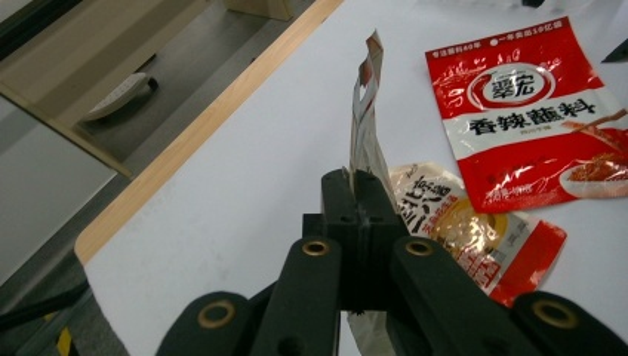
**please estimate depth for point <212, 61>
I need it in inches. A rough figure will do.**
68 inches

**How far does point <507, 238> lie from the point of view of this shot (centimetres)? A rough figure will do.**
26 centimetres

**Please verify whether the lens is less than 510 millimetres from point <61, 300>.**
no

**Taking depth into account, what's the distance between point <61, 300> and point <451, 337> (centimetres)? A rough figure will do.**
145 centimetres

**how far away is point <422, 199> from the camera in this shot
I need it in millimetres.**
308 millimetres

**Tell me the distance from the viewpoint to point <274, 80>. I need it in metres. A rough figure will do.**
0.50 metres

